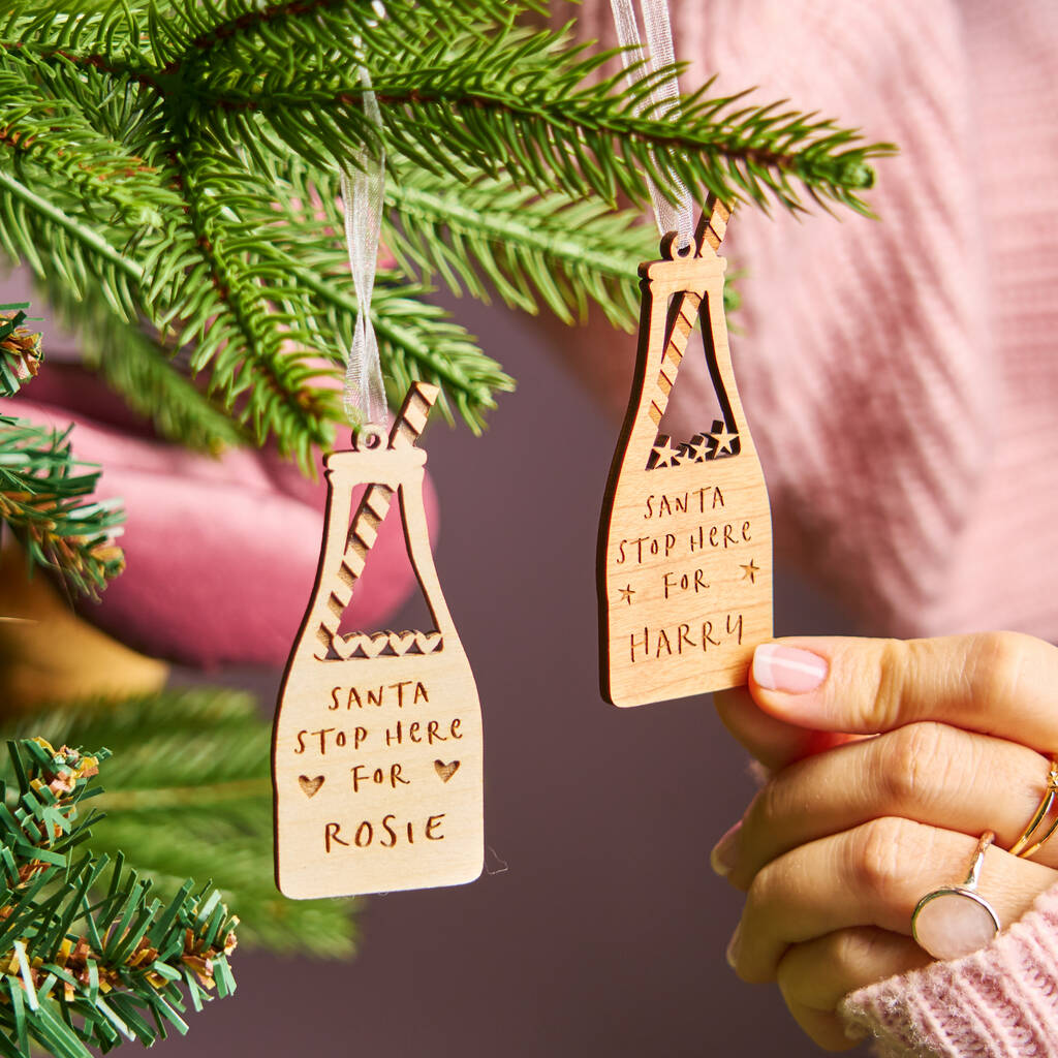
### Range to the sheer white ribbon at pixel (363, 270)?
27.2cm

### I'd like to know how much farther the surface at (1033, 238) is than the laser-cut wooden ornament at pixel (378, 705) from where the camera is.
13.0cm

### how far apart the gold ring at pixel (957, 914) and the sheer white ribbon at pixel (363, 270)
16.4cm

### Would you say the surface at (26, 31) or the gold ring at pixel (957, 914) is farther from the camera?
the gold ring at pixel (957, 914)

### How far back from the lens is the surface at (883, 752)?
33.2cm

